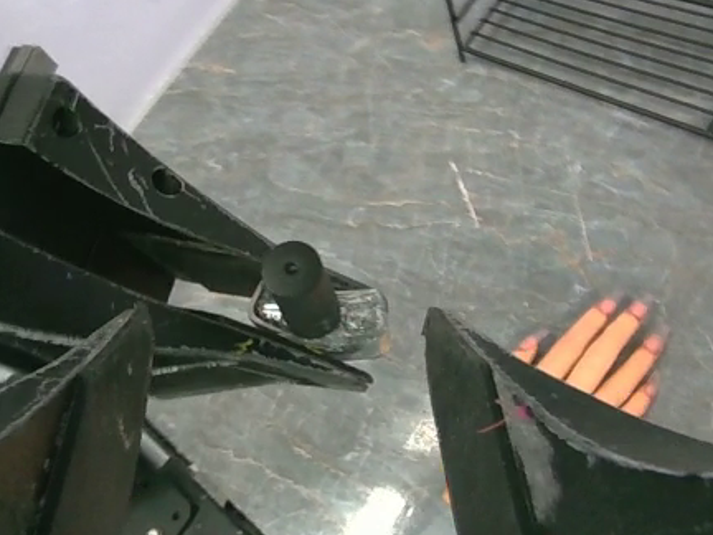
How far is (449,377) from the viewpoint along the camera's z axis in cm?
13.9

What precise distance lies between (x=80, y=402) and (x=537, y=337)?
40.9 cm

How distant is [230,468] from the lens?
0.514 m

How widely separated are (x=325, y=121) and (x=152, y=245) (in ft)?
1.494

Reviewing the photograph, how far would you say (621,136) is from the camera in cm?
52.5

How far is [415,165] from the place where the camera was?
1.877 ft

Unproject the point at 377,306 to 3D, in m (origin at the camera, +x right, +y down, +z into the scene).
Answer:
(0.006, 0.011, 0.191)

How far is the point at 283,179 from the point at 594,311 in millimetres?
300

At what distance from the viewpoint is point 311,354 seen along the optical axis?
18.9 cm

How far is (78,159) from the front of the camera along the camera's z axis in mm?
156

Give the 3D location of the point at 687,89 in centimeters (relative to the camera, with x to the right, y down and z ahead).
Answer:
(25.9, -14.0, 52.1)

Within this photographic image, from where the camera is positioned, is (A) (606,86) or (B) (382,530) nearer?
(B) (382,530)

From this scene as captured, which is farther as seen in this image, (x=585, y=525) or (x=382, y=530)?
(x=382, y=530)

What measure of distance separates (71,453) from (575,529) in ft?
0.240

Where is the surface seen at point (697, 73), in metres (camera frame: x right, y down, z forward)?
(0.268, -0.153, 0.524)

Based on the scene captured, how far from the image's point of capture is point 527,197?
1.737ft

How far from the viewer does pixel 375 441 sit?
49.0cm

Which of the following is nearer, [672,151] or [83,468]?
[83,468]

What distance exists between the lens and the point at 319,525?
1.567ft

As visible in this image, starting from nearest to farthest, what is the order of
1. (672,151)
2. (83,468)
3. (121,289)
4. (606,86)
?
(83,468), (121,289), (672,151), (606,86)

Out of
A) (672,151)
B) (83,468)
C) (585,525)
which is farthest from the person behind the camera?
(672,151)

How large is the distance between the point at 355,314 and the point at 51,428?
10.4 cm

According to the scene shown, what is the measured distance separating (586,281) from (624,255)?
33mm
